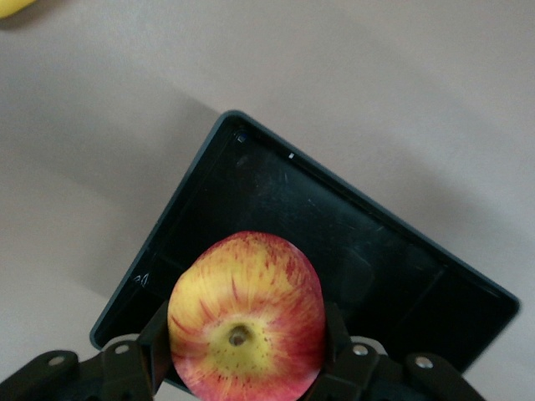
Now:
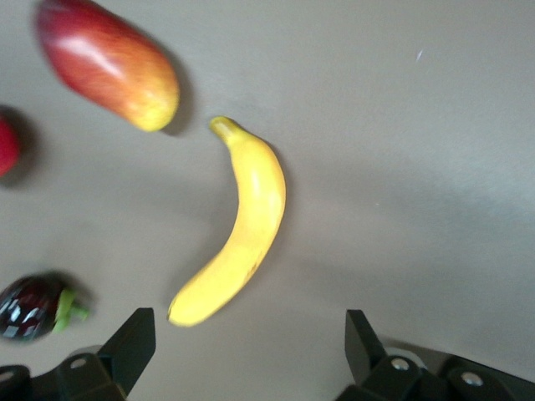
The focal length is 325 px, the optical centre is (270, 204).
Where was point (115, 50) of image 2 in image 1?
out of view
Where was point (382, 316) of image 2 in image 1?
[183, 69]
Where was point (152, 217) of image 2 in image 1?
out of view
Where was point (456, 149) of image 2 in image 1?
out of view
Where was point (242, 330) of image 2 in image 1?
[44, 56]
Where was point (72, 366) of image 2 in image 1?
on the gripper
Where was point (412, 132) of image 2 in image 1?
out of view
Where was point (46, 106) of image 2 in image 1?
out of view
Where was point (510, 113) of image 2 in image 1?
out of view
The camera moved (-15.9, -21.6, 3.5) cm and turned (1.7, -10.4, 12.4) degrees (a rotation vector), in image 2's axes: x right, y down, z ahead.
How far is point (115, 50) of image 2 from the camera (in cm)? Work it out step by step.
Match in image 1: out of view, so can't triangulate
Depth by eye ≈ 22.5 cm
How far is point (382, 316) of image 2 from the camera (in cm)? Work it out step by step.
Match in image 1: (183, 69)
Lens distortion: small
Corrected for the turn = (183, 69) rotated by (-1.7, 10.4, -12.4) degrees = (220, 99)
Parallax in y = 99 − 316 = -217 px
Pixels from centre = 99 − 204 = -105 px
Depth = (focal length × move down − pixels from centre × move ahead) ÷ parallax = (325 × (-21.6) − (-105) × 3.5) ÷ (-217) = (-7020 − (-367.5)) ÷ (-217) = -6652.5 ÷ (-217) = 30.7 cm
